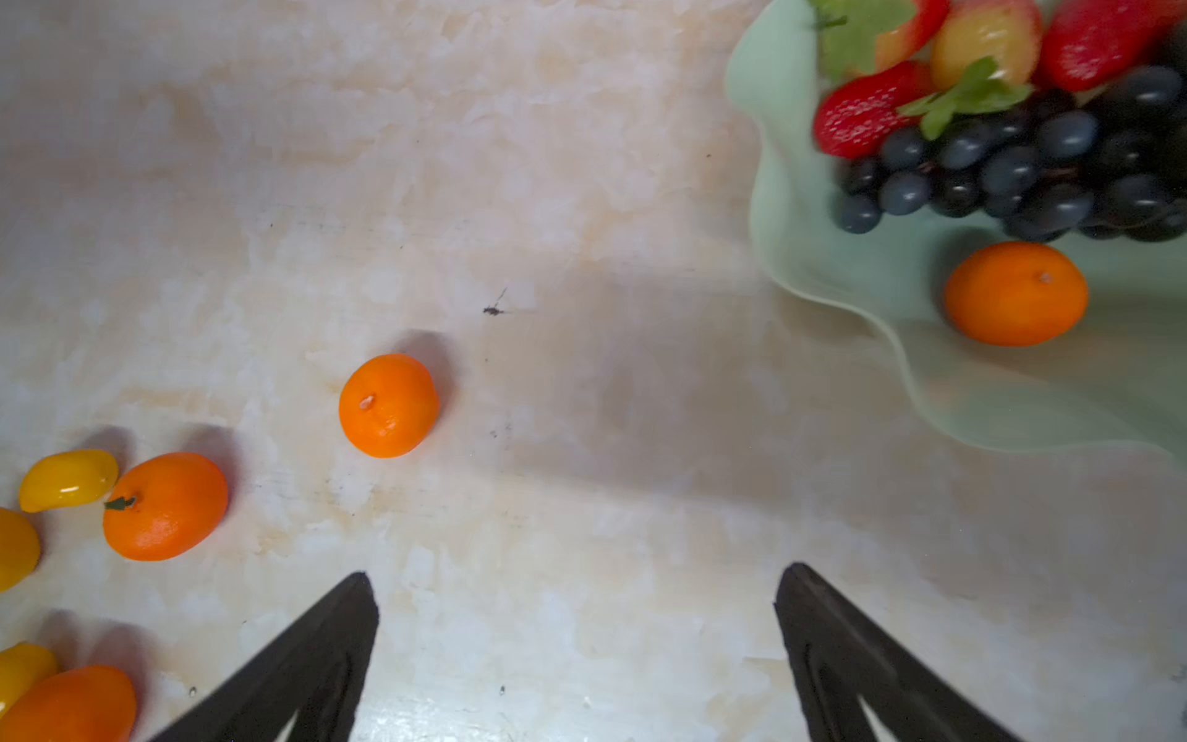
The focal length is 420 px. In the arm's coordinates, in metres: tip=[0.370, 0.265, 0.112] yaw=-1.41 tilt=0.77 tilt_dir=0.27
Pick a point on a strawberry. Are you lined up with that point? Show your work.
Strawberry: at (859, 117)
Where the gripper would land if lowered straight down: (595, 540)
Offset right in the picture ≈ 0.130 m
Offset up in the picture ≈ 0.176 m
Picture right, in the arm's axes = (cos(yaw), sin(yaw)) = (cos(-1.41), sin(-1.41)) = (0.160, -0.987)
Picture up, in the arm's axes = (-sin(yaw), cos(yaw)) = (0.987, 0.160)
Move = offset right * picture right + offset up * picture up = 0.130 * (0.160, -0.987) + 0.176 * (0.987, 0.160) = (0.195, -0.100) m
New position = tip + move = (0.370, 0.265) + (0.195, -0.100) = (0.565, 0.165) m
Length of the move = sqrt(0.195^2 + (-0.100)^2) = 0.219 m
Lined up (within 0.02 m)? 0.219 >= 0.02, so no
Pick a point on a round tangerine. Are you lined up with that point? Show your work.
Round tangerine: at (389, 405)
Where the gripper would land if lowered straight down: (595, 540)
Offset right in the picture ≈ -0.085 m
Offset up in the picture ≈ 0.053 m
Picture right, in the arm's axes = (cos(yaw), sin(yaw)) = (cos(-1.41), sin(-1.41)) = (0.160, -0.987)
Picture up, in the arm's axes = (-sin(yaw), cos(yaw)) = (0.987, 0.160)
Move = offset right * picture right + offset up * picture up = -0.085 * (0.160, -0.987) + 0.053 * (0.987, 0.160) = (0.039, 0.092) m
New position = tip + move = (0.370, 0.265) + (0.039, 0.092) = (0.409, 0.357) m
Length of the move = sqrt(0.039^2 + 0.092^2) = 0.100 m
Lined up (within 0.02 m)? 0.100 >= 0.02, so no
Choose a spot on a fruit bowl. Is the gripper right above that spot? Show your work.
Fruit bowl: at (1048, 410)
Where the gripper would land if lowered straight down: (595, 540)
Offset right in the picture ≈ 0.145 m
Offset up in the picture ≈ 0.041 m
Picture right, in the arm's axes = (cos(yaw), sin(yaw)) = (cos(-1.41), sin(-1.41)) = (0.160, -0.987)
Picture up, in the arm's axes = (-sin(yaw), cos(yaw)) = (0.987, 0.160)
Move = offset right * picture right + offset up * picture up = 0.145 * (0.160, -0.987) + 0.041 * (0.987, 0.160) = (0.064, -0.137) m
New position = tip + move = (0.370, 0.265) + (0.064, -0.137) = (0.434, 0.128) m
Length of the move = sqrt(0.064^2 + (-0.137)^2) = 0.151 m
Lined up (within 0.02 m)? 0.151 >= 0.02, so no
